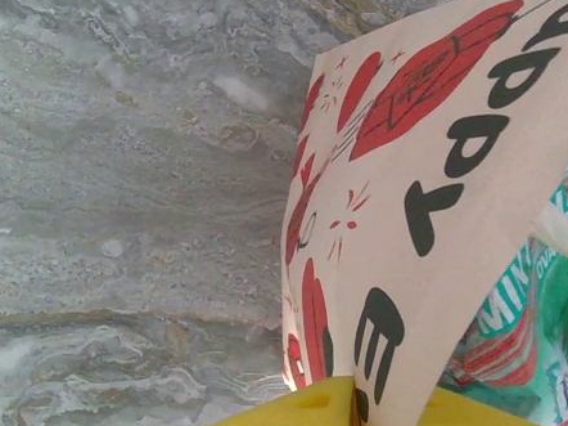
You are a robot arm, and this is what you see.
Right now, the paper bag seen at [446, 120] is 5.3cm from the gripper tips.
